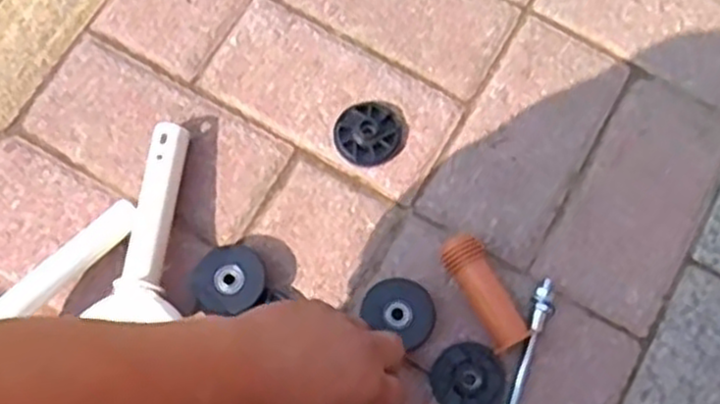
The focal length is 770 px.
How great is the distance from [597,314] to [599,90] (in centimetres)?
17.8

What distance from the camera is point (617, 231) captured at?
58.2 centimetres

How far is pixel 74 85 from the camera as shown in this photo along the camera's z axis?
590 mm

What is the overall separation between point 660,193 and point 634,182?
2.1 cm

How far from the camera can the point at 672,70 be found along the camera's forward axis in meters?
0.62

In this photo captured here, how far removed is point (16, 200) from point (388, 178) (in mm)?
277

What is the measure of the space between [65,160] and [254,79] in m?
0.15

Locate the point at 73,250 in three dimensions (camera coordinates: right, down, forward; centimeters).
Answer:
(-19.6, 3.3, 52.3)

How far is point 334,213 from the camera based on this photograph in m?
0.58

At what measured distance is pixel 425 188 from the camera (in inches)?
23.02

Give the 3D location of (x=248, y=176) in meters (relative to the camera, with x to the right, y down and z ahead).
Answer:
(-0.084, -0.020, 0.581)

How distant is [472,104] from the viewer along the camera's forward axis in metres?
0.60

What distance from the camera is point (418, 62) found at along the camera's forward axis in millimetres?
610

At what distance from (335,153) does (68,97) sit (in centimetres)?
21.0

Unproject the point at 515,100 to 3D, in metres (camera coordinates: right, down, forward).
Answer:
(0.123, -0.080, 0.605)

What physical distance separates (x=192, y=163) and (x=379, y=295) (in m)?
0.17

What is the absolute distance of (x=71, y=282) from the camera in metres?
0.52

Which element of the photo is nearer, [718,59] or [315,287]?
[315,287]

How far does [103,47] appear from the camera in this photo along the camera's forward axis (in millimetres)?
600
